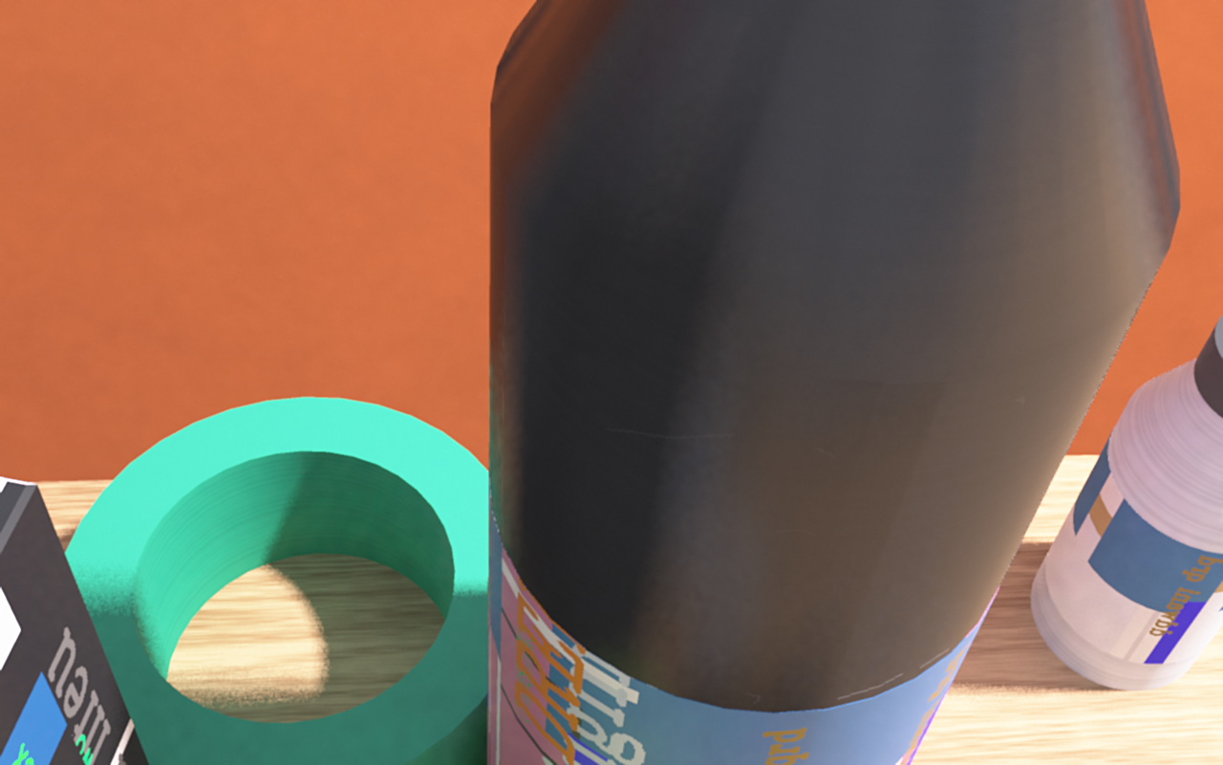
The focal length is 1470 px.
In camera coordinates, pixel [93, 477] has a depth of 88.7 cm.
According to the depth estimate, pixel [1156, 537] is 35.6 cm from the camera.
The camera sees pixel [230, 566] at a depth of 40.1 cm.
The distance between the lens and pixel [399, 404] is 85.7 cm.
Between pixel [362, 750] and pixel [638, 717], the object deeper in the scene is pixel [362, 750].
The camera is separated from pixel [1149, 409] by 35.3 cm.
